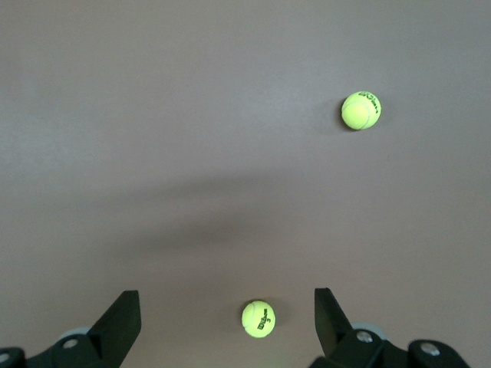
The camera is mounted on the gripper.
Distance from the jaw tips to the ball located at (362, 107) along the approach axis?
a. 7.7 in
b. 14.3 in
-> b
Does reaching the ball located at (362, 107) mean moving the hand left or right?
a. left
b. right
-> b
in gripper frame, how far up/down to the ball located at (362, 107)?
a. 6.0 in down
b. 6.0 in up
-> b
